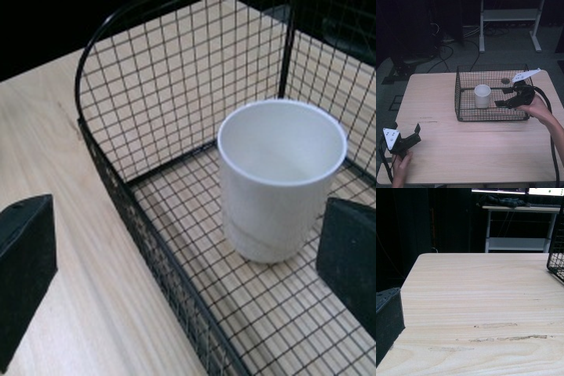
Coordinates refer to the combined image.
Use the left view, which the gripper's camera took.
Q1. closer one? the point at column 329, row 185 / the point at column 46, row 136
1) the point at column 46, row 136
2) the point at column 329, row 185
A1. 2

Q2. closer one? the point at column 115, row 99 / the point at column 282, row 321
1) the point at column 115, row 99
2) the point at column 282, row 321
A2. 2

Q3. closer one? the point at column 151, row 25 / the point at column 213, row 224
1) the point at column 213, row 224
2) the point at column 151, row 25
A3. 1

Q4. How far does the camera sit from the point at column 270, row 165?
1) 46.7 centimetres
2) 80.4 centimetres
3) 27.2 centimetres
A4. 3

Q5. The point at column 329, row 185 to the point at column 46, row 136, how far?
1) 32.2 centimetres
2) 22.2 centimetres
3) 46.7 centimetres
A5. 1

